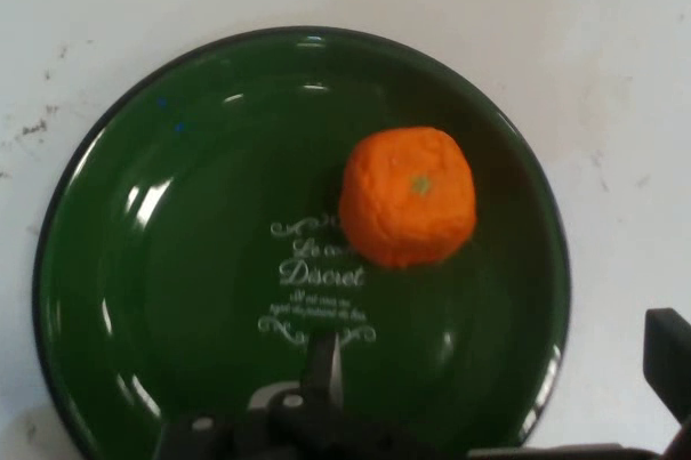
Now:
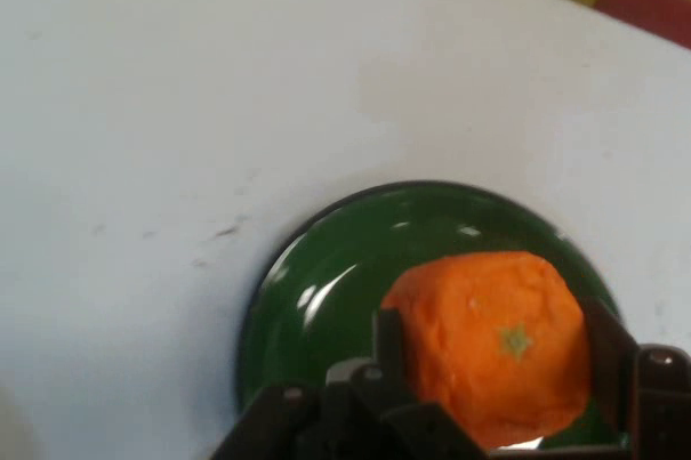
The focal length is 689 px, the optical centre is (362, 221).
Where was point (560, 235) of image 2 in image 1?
[462, 78]
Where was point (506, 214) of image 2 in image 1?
[391, 59]
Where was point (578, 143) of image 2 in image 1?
out of view
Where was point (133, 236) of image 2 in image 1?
out of view
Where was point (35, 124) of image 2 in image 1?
out of view
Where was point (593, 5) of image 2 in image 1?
out of view
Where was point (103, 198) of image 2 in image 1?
out of view
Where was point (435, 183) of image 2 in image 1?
[293, 27]
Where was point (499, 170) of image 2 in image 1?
[383, 13]
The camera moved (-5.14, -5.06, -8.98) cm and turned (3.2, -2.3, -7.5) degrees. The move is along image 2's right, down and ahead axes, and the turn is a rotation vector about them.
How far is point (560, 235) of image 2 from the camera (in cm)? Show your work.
Match in image 1: (462, 78)
Lens distortion: small
Without the rotation = (462, 78) rotated by (-3.2, 2.3, 7.5) degrees = (505, 133)
Parallax in y = 133 - 235 = -102 px
Pixels from centre = 133 - 221 = -88 px
Depth = (focal length · move down - pixels from centre · move ahead) / parallax = (689 · (-5.06) - (-88) · (-8.98)) / (-102) = (-3486.34 - 790.24) / (-102) = -4276.58 / (-102) = 41.9 cm
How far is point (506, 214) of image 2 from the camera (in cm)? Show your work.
Match in image 1: (391, 59)
Lens distortion: small
Without the rotation = (391, 59) rotated by (-3.2, 2.3, 7.5) degrees = (436, 105)
Parallax in y = 105 - 214 = -109 px
Pixels from centre = 105 - 221 = -116 px
Depth = (focal length · move down - pixels from centre · move ahead) / parallax = (689 · (-5.06) - (-116) · (-8.98)) / (-109) = (-3486.34 - 1041.68) / (-109) = -4528.02 / (-109) = 41.5 cm
